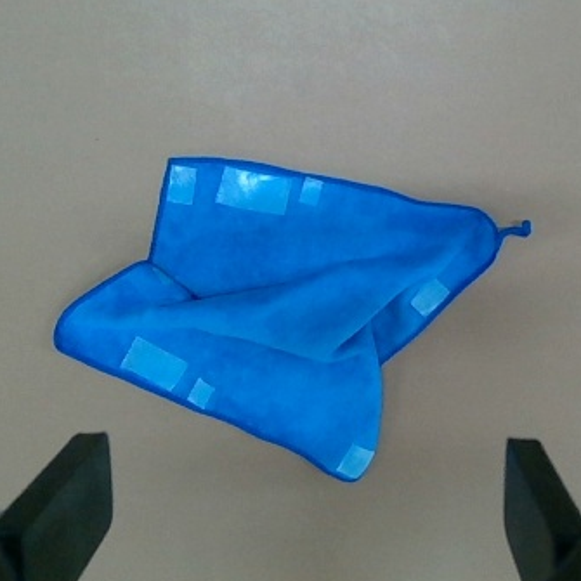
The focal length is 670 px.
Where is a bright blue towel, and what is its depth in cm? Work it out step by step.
Pixel: (287, 281)
Opposite edges: (228, 420), (338, 178)
Size in pixels = sqrt((338 - 228)^2 + (420 - 178)^2) = 266 px
Physical size ≈ 22.5 cm
Depth = focal length * physical size / size in pixels = 670 * 22.5 / 266 = 56.7 cm
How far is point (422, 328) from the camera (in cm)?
55.7
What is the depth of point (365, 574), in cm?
59.5
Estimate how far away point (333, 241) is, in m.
0.54
